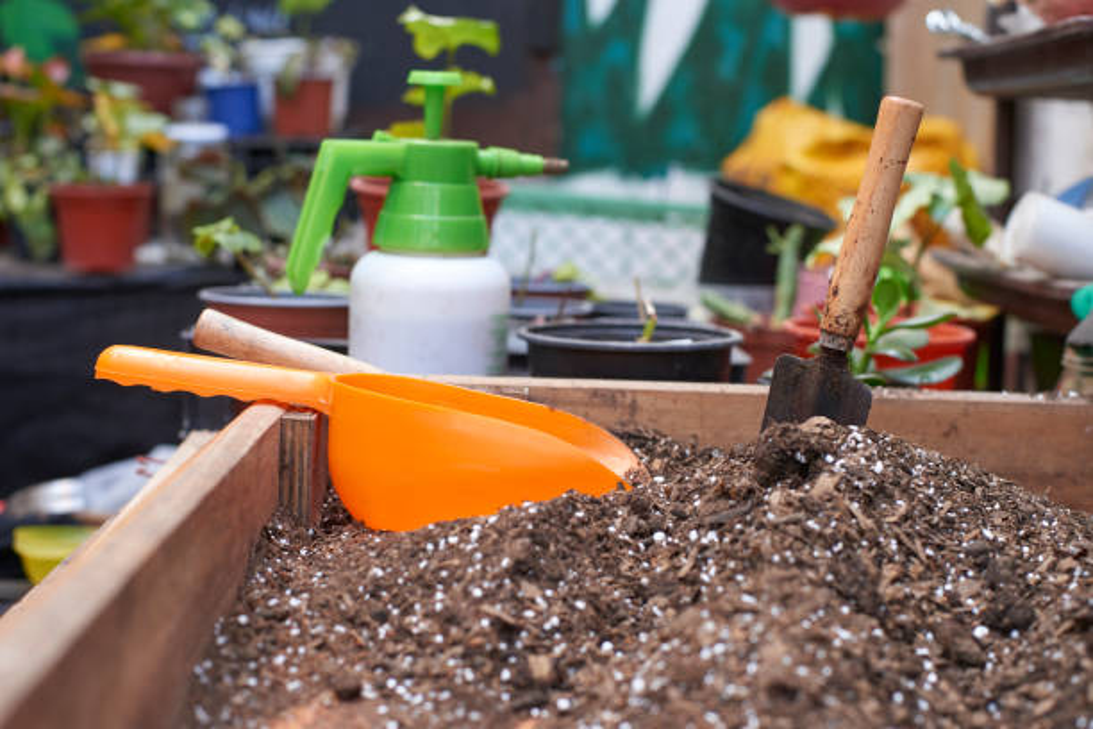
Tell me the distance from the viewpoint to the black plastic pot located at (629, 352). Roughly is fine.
About 124 centimeters
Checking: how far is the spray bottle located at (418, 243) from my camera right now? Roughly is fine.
About 124 centimeters
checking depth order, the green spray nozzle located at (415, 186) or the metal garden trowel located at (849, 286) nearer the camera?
The metal garden trowel
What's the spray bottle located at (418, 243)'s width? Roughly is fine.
About 20 centimeters
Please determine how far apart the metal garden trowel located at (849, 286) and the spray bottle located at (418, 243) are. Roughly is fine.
About 32 centimeters
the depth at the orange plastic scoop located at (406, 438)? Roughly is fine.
About 106 centimeters
